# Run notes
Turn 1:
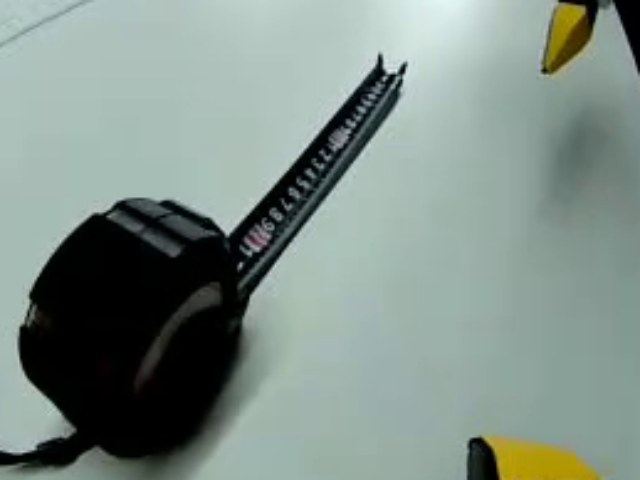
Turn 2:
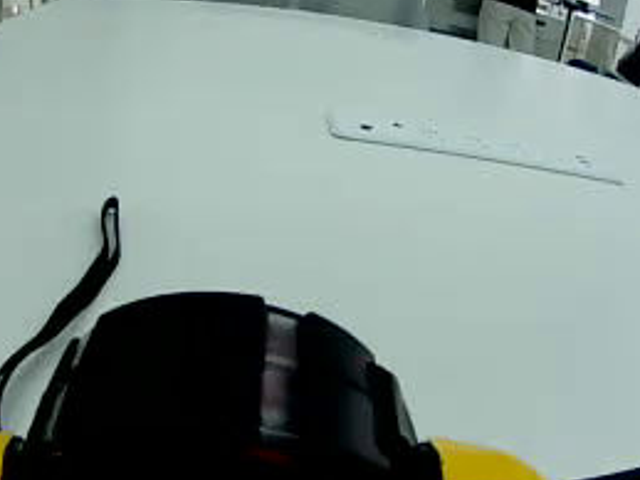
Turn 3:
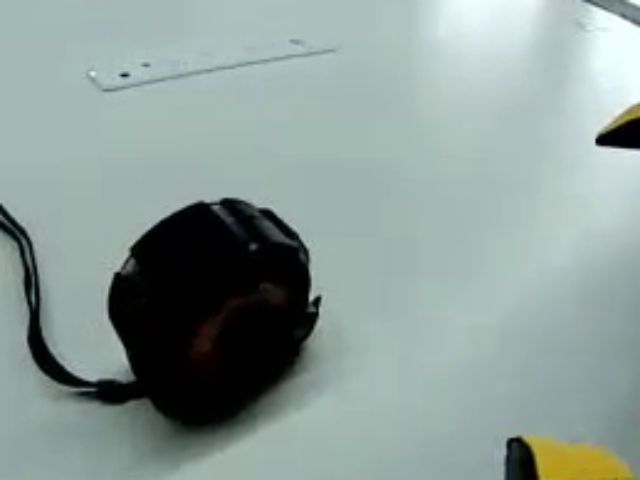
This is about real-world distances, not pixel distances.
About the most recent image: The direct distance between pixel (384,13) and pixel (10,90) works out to 623 millimetres.
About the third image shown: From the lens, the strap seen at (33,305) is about 239 millimetres away.
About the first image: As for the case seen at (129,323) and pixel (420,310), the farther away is pixel (420,310).
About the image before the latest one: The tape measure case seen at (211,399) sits 81 millimetres from the camera.
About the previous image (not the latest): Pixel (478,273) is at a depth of 279 millimetres.
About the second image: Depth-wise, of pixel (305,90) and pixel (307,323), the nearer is pixel (307,323).
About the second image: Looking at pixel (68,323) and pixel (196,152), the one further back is pixel (196,152).
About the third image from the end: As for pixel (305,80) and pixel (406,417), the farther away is pixel (305,80).
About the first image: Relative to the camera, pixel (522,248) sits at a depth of 300 millimetres.
